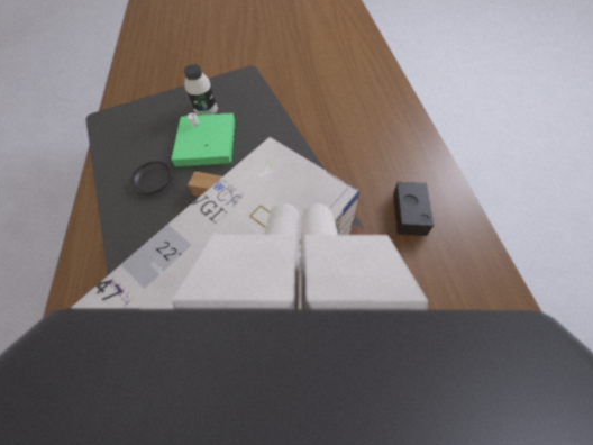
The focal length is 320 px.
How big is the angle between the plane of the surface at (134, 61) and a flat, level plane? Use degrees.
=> 0
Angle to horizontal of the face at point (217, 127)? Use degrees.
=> 0
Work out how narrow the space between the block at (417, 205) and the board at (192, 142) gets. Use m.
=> 0.286
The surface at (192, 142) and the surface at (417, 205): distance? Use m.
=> 0.399
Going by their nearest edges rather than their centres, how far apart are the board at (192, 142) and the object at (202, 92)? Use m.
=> 0.016
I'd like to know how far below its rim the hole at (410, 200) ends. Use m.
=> 0.004
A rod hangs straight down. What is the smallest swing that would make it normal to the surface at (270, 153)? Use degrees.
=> 0
